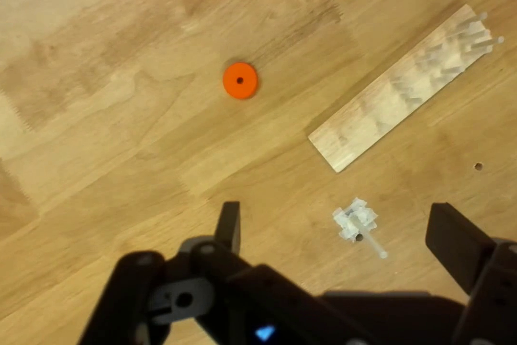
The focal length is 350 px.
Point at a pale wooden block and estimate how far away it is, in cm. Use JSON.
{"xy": [383, 102], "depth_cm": 37.9}
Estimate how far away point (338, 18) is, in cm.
37.3
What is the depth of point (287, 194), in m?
0.403
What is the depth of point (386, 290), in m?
0.428
